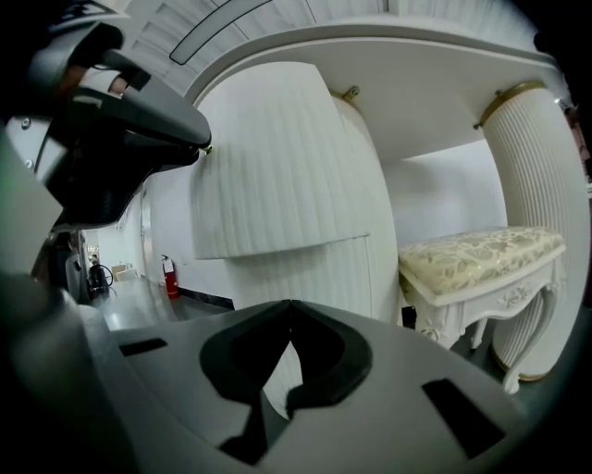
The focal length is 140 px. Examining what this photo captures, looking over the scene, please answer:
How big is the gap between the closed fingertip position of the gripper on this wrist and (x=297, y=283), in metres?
0.05

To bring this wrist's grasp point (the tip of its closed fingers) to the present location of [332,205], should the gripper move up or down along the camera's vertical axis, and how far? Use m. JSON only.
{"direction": "up", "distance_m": 0.075}

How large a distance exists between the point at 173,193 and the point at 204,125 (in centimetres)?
179.0

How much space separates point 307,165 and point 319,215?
1.66 inches

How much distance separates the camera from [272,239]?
109 mm

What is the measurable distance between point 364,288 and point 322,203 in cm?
13.2

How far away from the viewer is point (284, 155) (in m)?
0.11

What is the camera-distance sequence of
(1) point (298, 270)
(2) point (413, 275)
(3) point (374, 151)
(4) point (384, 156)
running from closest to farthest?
(1) point (298, 270), (2) point (413, 275), (3) point (374, 151), (4) point (384, 156)

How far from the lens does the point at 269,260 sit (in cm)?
15.9

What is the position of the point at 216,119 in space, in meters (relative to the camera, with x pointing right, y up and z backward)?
(-0.081, 0.118, -0.110)

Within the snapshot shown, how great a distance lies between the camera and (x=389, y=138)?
1.063ft

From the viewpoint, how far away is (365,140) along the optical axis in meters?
0.20

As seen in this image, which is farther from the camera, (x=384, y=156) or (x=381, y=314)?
(x=384, y=156)

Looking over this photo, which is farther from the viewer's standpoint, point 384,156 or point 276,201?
point 384,156

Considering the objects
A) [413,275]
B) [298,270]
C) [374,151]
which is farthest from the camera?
[374,151]

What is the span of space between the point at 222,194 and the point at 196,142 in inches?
2.33

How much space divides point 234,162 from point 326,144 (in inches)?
3.27

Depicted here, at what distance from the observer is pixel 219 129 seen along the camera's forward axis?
0.12m

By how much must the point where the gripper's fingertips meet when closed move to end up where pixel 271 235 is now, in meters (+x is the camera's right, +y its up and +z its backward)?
(-0.011, 0.051, -0.003)

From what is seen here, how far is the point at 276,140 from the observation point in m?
0.11

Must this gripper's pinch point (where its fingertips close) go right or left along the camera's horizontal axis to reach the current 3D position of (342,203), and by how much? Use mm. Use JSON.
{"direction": "right", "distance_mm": 46}

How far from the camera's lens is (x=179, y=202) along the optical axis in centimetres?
120.0

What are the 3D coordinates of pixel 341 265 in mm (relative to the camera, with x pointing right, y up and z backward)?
(56, -38, -158)

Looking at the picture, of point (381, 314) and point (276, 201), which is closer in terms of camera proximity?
point (276, 201)

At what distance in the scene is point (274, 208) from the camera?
0.11 metres

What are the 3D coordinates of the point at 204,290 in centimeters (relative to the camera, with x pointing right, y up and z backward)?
(-80.4, -51.1, -108.2)

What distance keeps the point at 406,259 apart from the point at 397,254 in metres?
0.02
